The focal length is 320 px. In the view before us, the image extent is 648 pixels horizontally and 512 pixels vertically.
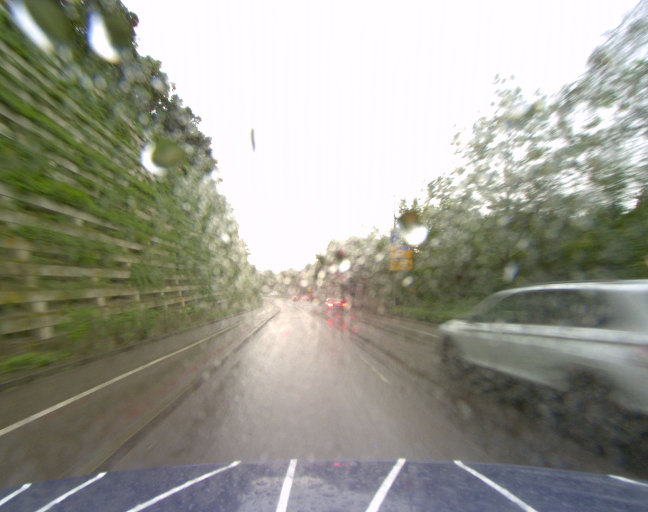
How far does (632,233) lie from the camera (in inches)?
315

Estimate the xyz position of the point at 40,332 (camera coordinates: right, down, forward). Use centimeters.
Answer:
(-616, 162, 622)

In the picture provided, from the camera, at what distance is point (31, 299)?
6.38 metres

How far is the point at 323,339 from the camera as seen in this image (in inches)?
464

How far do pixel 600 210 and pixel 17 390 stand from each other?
14.6 meters

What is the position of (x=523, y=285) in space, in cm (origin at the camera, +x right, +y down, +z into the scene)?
(602, 97, 1037)

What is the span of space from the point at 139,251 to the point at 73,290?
4.94 metres

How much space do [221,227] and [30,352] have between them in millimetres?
31078

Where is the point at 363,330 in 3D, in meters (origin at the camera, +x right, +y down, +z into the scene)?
(1.72, 3.41, 14.53)

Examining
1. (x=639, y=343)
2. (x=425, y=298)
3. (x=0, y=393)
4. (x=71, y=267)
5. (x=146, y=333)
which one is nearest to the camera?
(x=639, y=343)

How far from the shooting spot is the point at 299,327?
629 inches

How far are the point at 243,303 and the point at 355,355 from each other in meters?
23.1

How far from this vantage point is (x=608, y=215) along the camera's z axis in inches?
396

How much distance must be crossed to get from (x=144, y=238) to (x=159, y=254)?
5.15 ft

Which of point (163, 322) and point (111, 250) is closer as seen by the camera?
point (111, 250)

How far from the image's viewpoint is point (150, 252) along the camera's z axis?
43.6ft

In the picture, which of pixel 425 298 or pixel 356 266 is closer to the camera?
pixel 425 298

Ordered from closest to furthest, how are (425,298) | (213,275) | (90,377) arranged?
(90,377)
(425,298)
(213,275)

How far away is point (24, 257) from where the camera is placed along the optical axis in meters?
6.74

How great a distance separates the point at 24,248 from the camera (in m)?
6.70

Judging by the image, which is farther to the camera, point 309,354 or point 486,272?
point 486,272

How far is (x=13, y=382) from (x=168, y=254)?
1141 centimetres

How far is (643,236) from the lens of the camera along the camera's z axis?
26.5 ft
